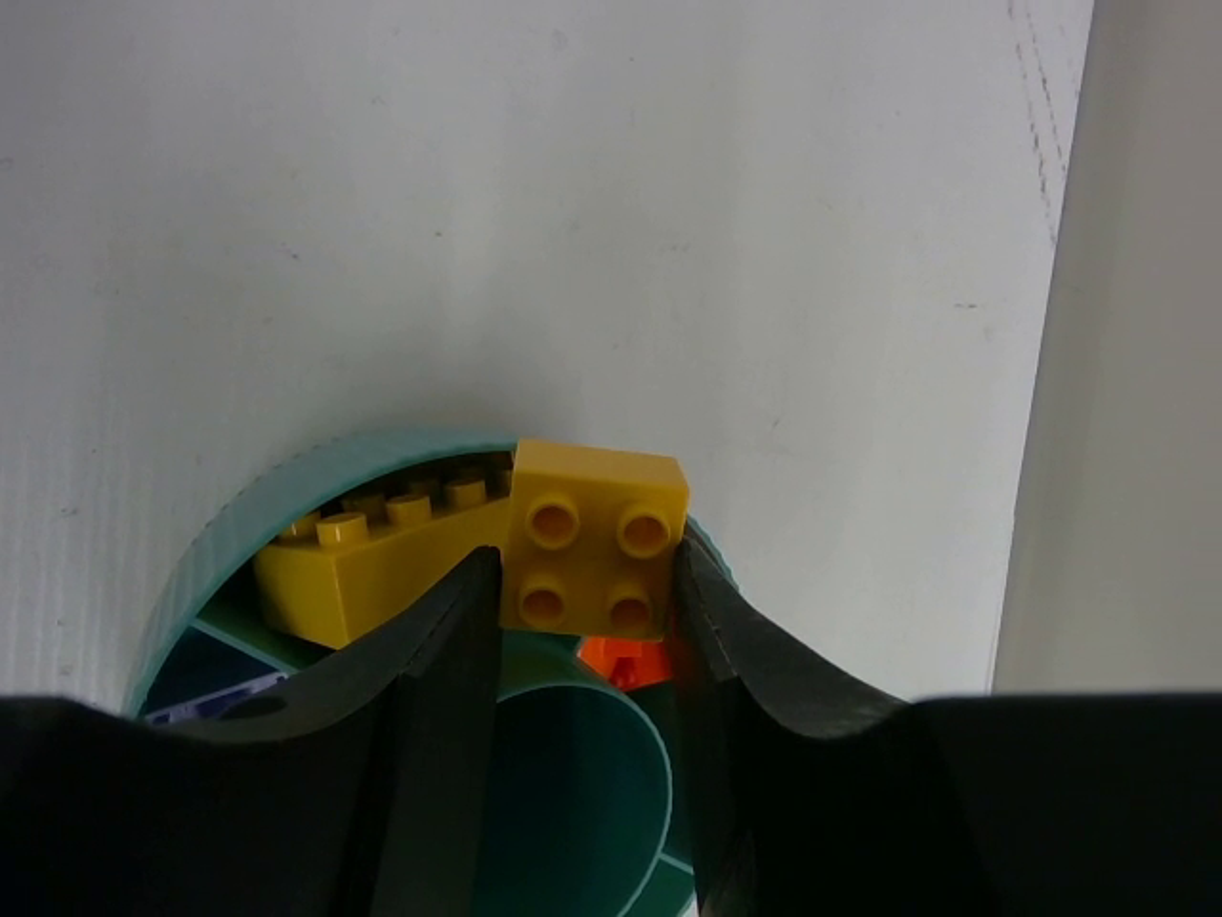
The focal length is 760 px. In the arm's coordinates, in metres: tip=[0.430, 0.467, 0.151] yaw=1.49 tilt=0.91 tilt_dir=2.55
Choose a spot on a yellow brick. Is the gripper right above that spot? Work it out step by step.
Yellow brick: at (596, 514)
Spot straight below the gripper: (588, 561)
Error right in the image ≈ -0.006 m
Error up in the image ≈ 0.013 m
Image right, in the arm's axes = (cos(yaw), sin(yaw)) = (cos(1.49), sin(1.49)) = (0.081, 0.997)
Image up, in the arm's axes = (-sin(yaw), cos(yaw)) = (-0.997, 0.081)
Move = error right * image right + error up * image up = -0.006 * (0.081, 0.997) + 0.013 * (-0.997, 0.081) = (-0.013, -0.005) m
New position = tip + move = (0.430, 0.467) + (-0.013, -0.005) = (0.417, 0.462) m
Length of the move = sqrt((-0.013)^2 + (-0.005)^2) = 0.014 m
Lined up (within 0.02 m)? 0.014 < 0.02, so yes
